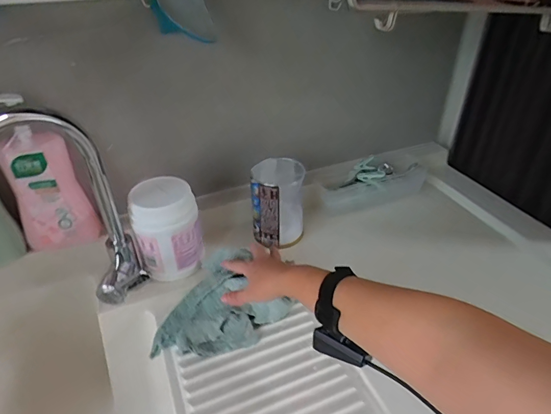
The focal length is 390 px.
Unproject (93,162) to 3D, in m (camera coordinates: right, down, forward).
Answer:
(-0.255, -0.062, 0.542)

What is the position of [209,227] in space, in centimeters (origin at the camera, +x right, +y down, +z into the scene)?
(-14.2, 4.4, 83.6)

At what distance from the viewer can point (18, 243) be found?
0.652m

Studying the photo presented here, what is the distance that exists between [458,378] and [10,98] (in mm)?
650

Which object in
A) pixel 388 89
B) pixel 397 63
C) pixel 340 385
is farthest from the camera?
pixel 388 89

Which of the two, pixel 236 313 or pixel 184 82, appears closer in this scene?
pixel 236 313

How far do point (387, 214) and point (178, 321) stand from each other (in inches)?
18.10

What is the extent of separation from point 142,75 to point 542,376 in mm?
769

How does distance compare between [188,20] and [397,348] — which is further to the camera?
[188,20]

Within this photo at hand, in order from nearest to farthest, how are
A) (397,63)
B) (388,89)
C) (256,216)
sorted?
1. (256,216)
2. (397,63)
3. (388,89)

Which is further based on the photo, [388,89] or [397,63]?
[388,89]

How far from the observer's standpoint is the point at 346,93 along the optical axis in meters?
1.097

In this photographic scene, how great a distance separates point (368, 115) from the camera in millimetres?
1129

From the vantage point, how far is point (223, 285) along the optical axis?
61.7 centimetres

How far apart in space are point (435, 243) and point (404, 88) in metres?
0.472

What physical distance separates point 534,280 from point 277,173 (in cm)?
48.7

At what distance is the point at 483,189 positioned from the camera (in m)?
0.879

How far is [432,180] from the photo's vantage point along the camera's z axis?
3.001ft

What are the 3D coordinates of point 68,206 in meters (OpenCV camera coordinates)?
(-0.341, -0.001, 0.638)

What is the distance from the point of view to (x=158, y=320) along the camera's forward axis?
0.654 metres

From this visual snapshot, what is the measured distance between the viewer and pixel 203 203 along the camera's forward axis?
83.8cm

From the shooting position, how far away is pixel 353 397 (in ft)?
1.671

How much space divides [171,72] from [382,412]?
67.3cm
